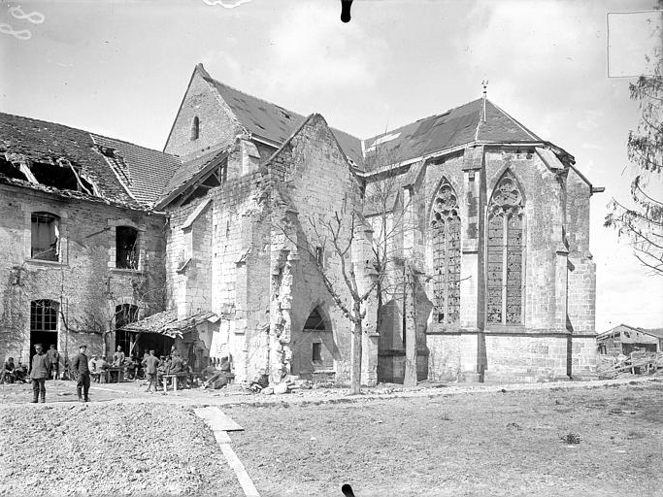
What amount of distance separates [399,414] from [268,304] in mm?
7972

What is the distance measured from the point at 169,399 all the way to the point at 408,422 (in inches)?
266

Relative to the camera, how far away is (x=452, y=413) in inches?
510

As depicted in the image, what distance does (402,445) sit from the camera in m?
9.84

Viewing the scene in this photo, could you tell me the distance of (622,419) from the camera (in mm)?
12164

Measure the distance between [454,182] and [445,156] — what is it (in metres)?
1.25

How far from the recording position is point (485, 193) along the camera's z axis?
2398cm

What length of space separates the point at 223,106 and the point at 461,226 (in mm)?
12222

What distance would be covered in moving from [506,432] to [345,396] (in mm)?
6430

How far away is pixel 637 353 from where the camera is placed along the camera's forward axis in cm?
3600

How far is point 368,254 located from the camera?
22.0 meters

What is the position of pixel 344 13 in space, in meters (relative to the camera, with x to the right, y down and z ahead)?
(0.14, -2.52, 6.08)

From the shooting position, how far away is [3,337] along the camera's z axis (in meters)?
19.7

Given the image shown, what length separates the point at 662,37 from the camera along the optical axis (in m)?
9.41

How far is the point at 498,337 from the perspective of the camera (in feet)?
74.7

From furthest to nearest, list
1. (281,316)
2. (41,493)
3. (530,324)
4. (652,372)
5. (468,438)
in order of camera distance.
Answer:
(652,372)
(530,324)
(281,316)
(468,438)
(41,493)

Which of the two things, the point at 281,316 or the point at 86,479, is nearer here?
the point at 86,479

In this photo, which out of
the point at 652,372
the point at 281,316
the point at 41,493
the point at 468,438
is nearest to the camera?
the point at 41,493

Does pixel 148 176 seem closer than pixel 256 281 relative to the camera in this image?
No

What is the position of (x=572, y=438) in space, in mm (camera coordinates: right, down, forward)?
(4250, 3350, 10039)

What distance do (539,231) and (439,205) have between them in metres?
4.48

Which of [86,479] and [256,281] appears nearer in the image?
[86,479]

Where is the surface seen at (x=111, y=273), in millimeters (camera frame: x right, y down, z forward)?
(-8942, 1004, 23078)
